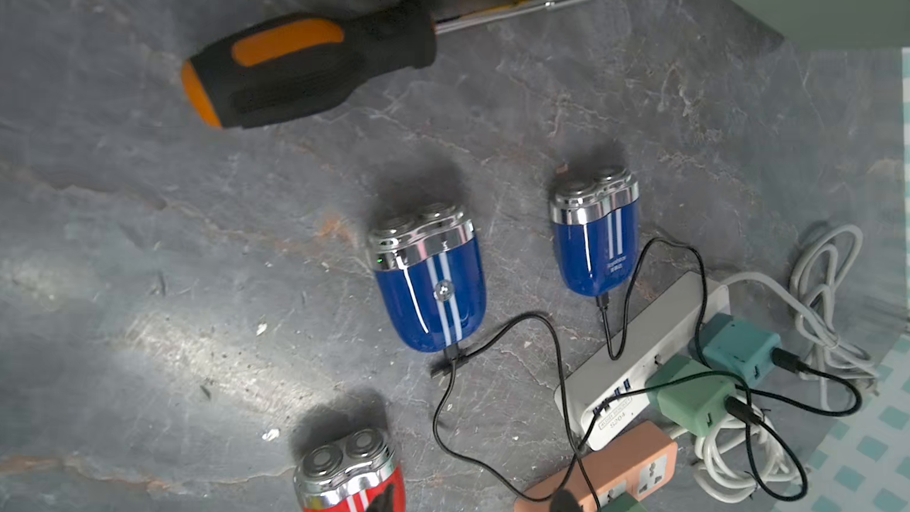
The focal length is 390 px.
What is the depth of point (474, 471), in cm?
29.5
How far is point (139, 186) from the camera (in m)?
0.156
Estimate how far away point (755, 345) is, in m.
0.280
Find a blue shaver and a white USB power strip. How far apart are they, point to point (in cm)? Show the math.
Blue shaver: pixel (425, 246), depth ≈ 18.5 cm
White USB power strip: pixel (659, 332), depth ≈ 30.1 cm
Difference across the image ≈ 17.4 cm
Depth difference = 30.1 - 18.5 = 11.6 cm
Straight-line distance = √(difference across the image² + depth difference²) = √(17.4² + 11.6²) = 20.9 cm
